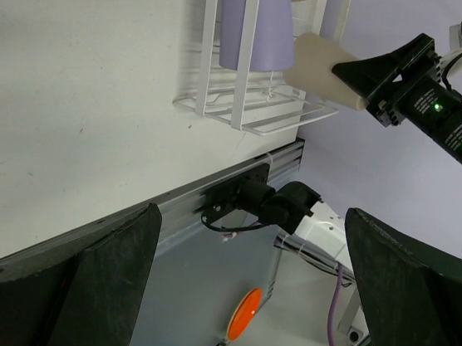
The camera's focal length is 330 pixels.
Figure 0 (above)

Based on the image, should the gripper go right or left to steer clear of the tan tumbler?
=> left
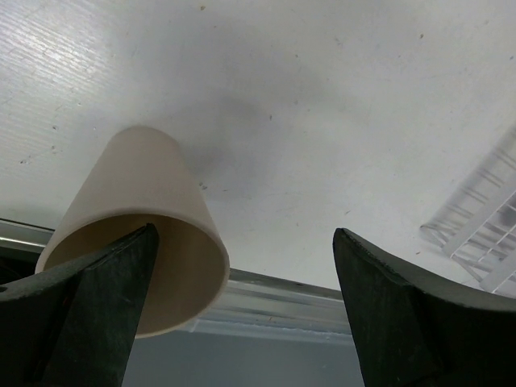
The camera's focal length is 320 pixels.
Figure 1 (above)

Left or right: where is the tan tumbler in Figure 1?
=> left
